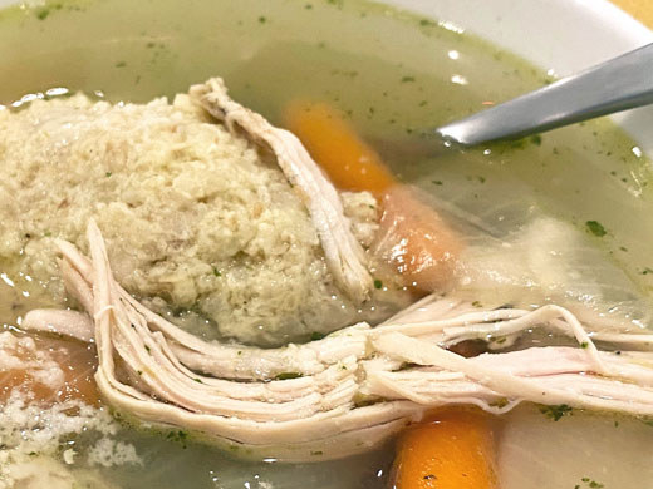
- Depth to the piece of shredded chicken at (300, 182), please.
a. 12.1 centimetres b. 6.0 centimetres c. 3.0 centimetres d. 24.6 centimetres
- d
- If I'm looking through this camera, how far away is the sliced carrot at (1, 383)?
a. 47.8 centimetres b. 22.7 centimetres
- b
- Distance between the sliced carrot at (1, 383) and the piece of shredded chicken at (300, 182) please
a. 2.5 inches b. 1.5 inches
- a
